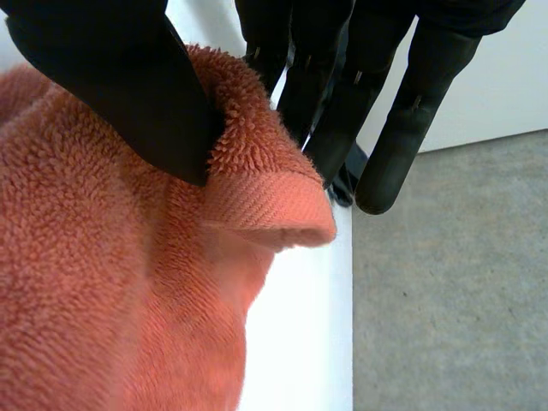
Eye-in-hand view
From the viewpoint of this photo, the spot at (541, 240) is 601 mm away.
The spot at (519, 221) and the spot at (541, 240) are 50 mm apart.
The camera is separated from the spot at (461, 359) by 535 mm.
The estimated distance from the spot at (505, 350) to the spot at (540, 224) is 251 mm.
